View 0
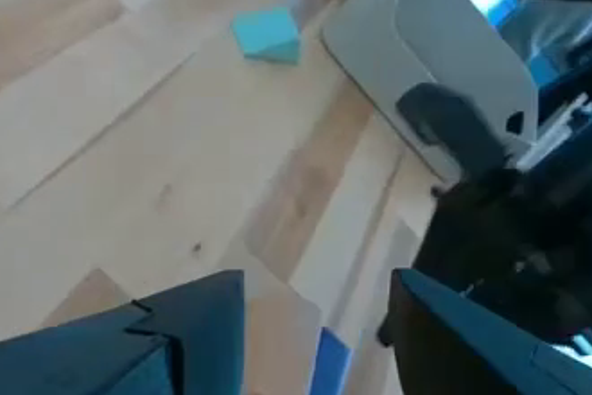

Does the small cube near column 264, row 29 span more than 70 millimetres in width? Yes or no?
No

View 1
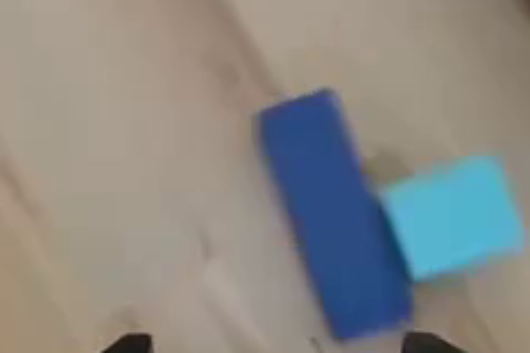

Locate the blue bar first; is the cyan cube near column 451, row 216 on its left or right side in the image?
Right

